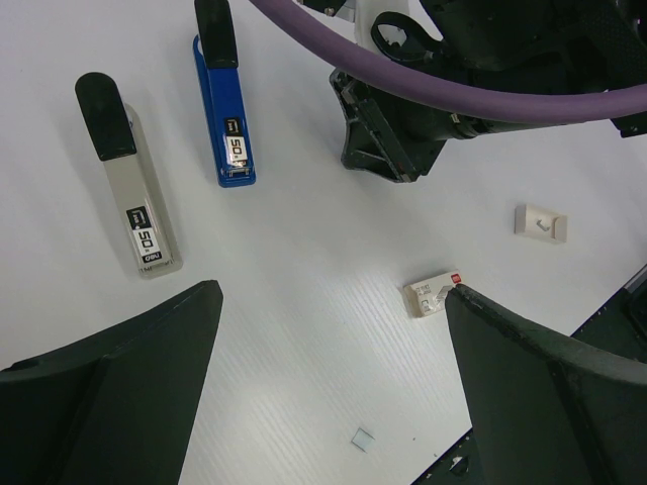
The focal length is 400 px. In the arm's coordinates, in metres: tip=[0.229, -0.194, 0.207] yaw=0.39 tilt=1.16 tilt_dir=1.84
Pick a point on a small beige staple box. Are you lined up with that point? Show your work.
Small beige staple box: at (426, 295)
Going straight down, the gripper lands at: (275, 327)
Gap right in the picture ~ 0.130 m
Gap up in the picture ~ 0.030 m
Picture right, in the arm's axes = (cos(yaw), sin(yaw)) = (cos(0.39), sin(0.39)) = (0.925, 0.380)
Picture up, in the arm's axes = (-sin(yaw), cos(yaw)) = (-0.380, 0.925)
Move = gap right * picture right + gap up * picture up = 0.130 * (0.925, 0.380) + 0.030 * (-0.380, 0.925) = (0.109, 0.077) m
New position = tip + move = (0.229, -0.194) + (0.109, 0.077) = (0.338, -0.117) m
Distance to move = sqrt(0.109**2 + 0.077**2) = 0.133 m
Lined up (within 0.02 m)? 0.133 >= 0.02, so no
